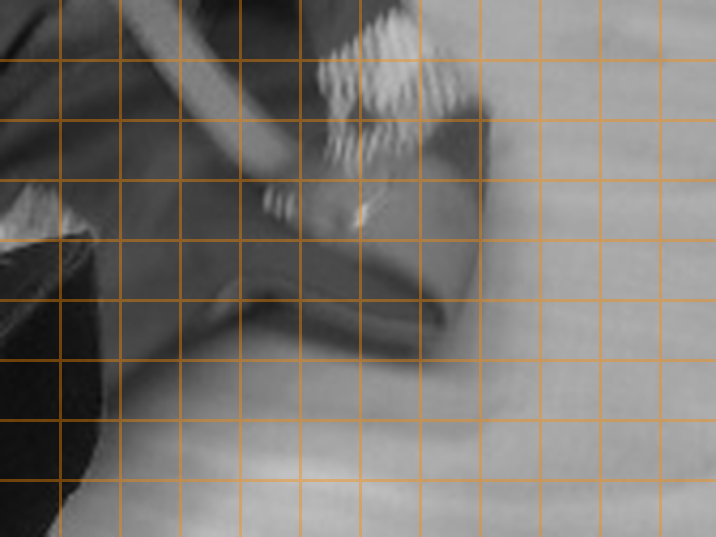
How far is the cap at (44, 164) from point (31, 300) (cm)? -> Around 20.5 centimeters.
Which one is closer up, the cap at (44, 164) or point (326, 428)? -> Closer: point (326, 428)
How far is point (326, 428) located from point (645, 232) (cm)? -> Roughly 11.1 centimeters.
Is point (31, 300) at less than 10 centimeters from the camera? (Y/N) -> Y
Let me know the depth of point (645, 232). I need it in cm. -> Roughly 26.5 centimeters from the viewpoint.
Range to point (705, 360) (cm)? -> Depth: 23.4 centimeters.
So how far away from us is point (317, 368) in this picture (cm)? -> Its depth is about 23.5 centimeters.
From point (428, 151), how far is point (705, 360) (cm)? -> It's about 8.9 centimeters.
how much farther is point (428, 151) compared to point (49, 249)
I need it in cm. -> 15.7 centimeters behind.
